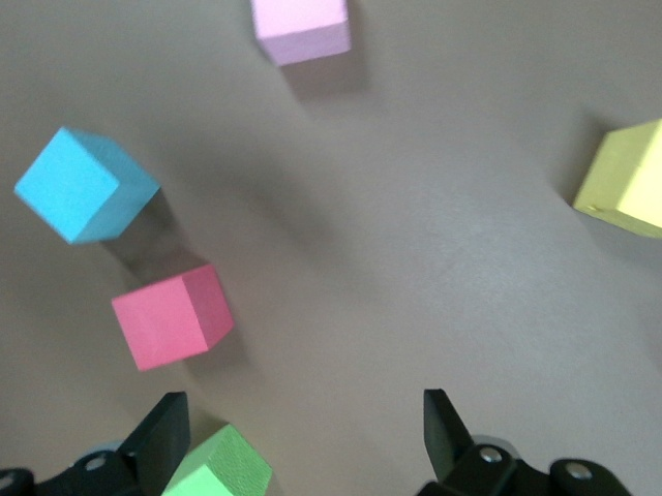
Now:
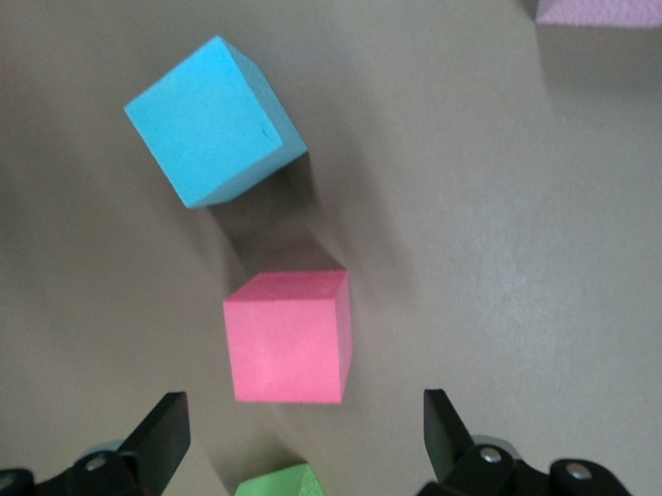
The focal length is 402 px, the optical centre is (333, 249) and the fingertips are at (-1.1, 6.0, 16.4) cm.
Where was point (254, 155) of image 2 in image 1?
[103, 197]
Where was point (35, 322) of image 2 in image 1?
out of view
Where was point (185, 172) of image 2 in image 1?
[62, 219]
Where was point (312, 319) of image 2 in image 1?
[172, 296]
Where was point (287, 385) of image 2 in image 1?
[169, 348]
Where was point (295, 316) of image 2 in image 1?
[160, 297]
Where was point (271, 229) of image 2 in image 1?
[153, 249]
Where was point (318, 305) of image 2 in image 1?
[172, 284]
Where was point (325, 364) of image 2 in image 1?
[189, 325]
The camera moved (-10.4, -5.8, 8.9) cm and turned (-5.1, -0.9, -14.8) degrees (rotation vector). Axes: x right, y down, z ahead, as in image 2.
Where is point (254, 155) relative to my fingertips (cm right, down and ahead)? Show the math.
Same point in image 1: (103, 197)
Lens distortion: small
Without the rotation = (103, 197) rotated by (5.1, 0.9, 14.8) degrees = (132, 104)
Parallax in x = 132 − 254 = -122 px
Pixels from centre = 132 − 333 = -201 px
Depth = (focal length × move right − pixels from centre × move ahead) / parallax = (402 × (-10.4) − (-201) × 8.9) / (-122) = (-4180.8 − (-1788.9)) / (-122) = -2391.9 / (-122) = 19.6 cm
Right of the camera = (x − centre x) × depth / focal length = (254 − 333) × 19.6 / 402 = -3.9 cm
Down from the camera = (y − centre y) × depth / focal length = (155 − 249) × 19.6 / 402 = -4.6 cm
From the fingertips = (right, down, depth) − fingertips = (-3.9, -4.6, 19.6) − (-1.1, 6.0, 16.4) = (-2.8, -10.6, 3.2) cm
Between the fingers? no
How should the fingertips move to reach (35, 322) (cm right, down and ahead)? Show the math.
Same point in image 1: out of view, so can't triangulate
Depth by eye ≈ 29.9 cm
Right of the camera ≈ -22.5 cm
Down from the camera ≈ 5.5 cm
From the fingertips = (right, down, depth) − fingertips = (-22.5, 5.5, 29.9) − (-1.1, 6.0, 16.4) = (-21.4, -0.5, 13.5) cm
Between the fingers? no
